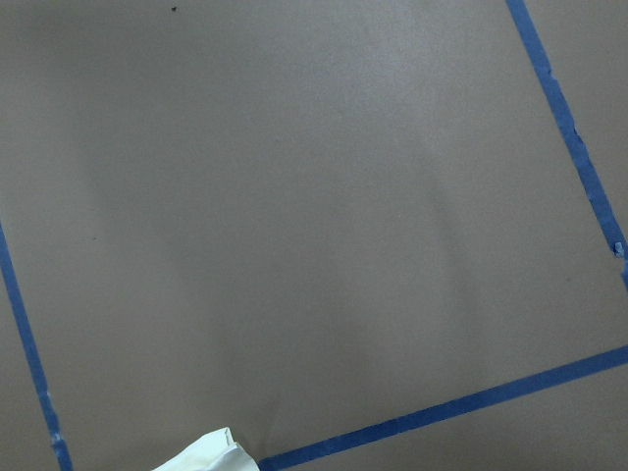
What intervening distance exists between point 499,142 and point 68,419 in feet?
1.15

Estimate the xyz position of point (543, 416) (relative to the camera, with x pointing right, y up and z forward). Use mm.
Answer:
(138, -111, 274)

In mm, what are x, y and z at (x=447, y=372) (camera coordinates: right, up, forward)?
(83, -87, 285)

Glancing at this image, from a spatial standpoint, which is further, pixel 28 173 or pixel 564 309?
pixel 28 173

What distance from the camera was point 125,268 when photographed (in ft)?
1.06

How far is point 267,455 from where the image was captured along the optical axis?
0.983 ft

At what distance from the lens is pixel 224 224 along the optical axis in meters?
0.31

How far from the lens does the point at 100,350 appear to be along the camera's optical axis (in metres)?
0.32

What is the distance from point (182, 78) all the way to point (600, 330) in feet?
1.05

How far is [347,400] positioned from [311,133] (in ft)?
0.58

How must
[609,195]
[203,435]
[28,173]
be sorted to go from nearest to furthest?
[609,195] < [203,435] < [28,173]

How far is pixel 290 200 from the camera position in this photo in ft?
1.01

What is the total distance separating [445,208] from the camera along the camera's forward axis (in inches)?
11.44

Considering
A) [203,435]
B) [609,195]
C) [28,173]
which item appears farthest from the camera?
[28,173]

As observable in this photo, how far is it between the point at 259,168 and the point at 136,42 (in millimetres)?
134

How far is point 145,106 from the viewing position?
328 millimetres

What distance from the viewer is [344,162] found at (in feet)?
0.99

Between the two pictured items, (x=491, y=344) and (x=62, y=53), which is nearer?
(x=491, y=344)

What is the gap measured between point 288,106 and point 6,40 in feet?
0.77

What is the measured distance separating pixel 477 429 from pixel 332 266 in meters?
0.14

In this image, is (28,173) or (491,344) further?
(28,173)

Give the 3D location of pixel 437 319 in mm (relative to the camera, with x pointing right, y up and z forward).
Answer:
(77, -54, 288)

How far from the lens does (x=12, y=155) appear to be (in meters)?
0.34
